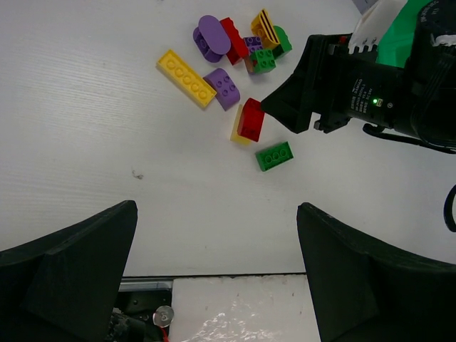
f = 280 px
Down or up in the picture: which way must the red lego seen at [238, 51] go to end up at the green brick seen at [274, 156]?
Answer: Down
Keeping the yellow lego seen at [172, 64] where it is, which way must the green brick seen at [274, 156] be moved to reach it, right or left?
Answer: Left
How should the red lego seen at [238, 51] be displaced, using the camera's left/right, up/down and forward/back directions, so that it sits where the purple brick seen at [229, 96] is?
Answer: 1 inch to the left, 3 inches down and 0 inches forward
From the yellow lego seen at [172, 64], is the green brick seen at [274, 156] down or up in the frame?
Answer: Down
